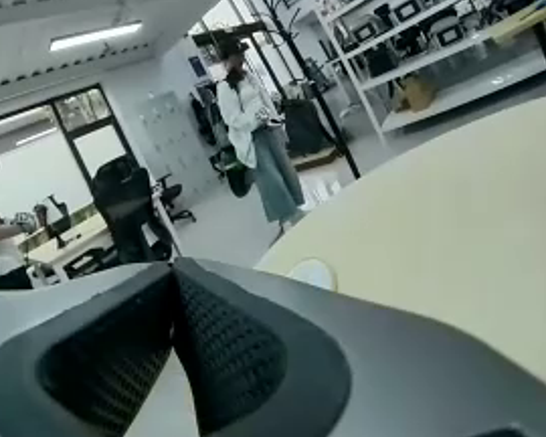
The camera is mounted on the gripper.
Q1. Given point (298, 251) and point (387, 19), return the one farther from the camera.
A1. point (387, 19)

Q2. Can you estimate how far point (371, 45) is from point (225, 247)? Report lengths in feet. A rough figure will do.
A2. 8

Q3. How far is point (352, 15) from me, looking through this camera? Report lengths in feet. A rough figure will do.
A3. 10

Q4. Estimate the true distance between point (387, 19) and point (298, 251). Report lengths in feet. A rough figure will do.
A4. 10

